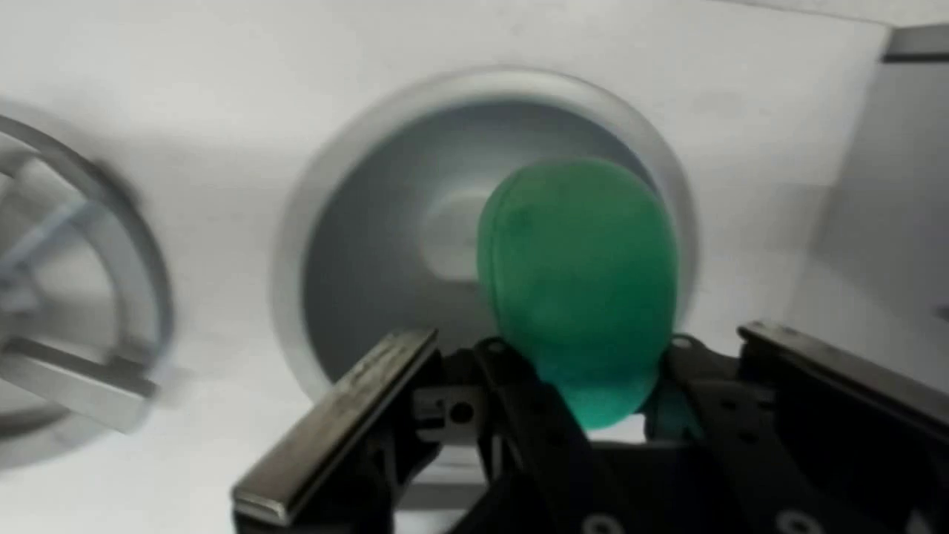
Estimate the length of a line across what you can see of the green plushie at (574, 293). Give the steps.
Real size: about 4.6 cm
Edges: (486, 293), (675, 293)
Size in pixels = 675 - 486 = 189 px
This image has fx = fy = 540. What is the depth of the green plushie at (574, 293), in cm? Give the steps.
Distance from the camera = focal length * real size / size in pixels = 540 * 4.6 / 189 = 13.1 cm
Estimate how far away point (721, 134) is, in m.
0.22
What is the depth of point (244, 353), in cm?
22.0
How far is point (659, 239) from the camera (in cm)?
13.1
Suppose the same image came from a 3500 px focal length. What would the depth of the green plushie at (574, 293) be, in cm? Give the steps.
Distance from the camera = focal length * real size / size in pixels = 3500 * 4.6 / 189 = 85.2 cm
